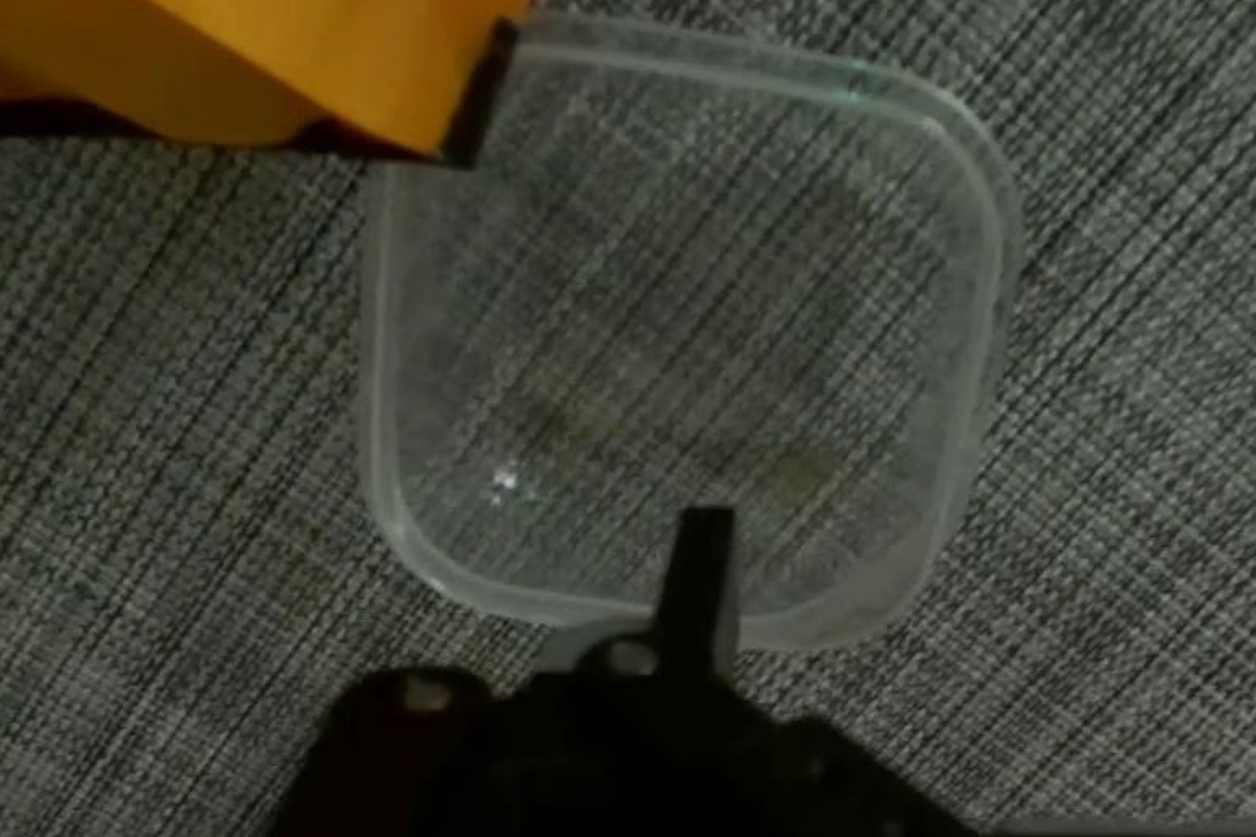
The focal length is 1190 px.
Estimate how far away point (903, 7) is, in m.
0.181
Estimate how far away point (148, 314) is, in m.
0.195
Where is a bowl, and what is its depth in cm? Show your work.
Location: (685, 284)
Opposite edges: (363, 293), (993, 376)
Size in pixels = √((993 − 363)² + (376 − 293)²) = 635 px
True size ≈ 10.5 cm
Depth = focal length × true size / size in pixels = 1190 × 10.5 / 635 = 19.7 cm
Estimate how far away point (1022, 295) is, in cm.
19.8
